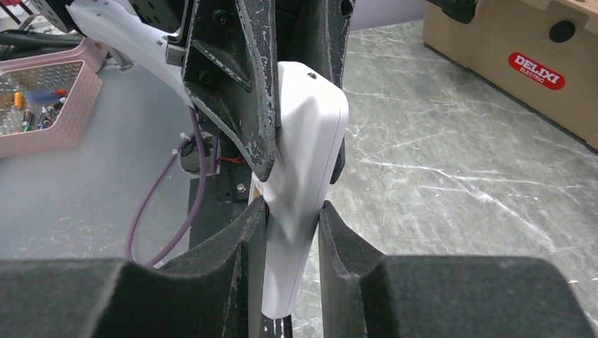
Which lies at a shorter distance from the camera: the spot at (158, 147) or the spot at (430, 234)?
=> the spot at (430, 234)
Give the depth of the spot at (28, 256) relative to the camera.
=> around 431 mm
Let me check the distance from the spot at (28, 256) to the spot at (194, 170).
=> around 250 mm
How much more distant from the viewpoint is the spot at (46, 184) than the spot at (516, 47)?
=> around 89 mm
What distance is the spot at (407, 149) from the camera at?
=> around 445 mm
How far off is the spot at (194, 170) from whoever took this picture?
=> around 465 mm
